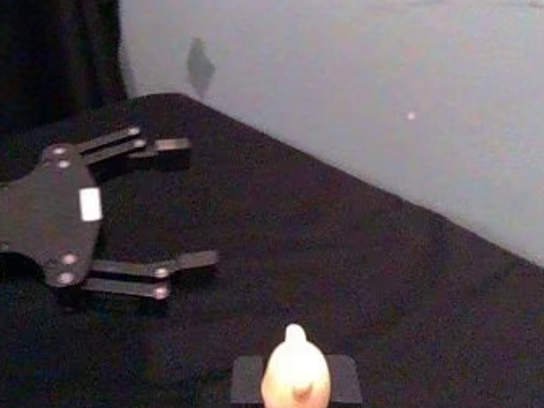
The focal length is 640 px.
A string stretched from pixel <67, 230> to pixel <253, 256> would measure 212 mm.
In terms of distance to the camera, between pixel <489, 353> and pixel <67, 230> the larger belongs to pixel <489, 353>.
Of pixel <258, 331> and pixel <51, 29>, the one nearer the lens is pixel <258, 331>.
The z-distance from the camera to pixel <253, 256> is 487 mm.
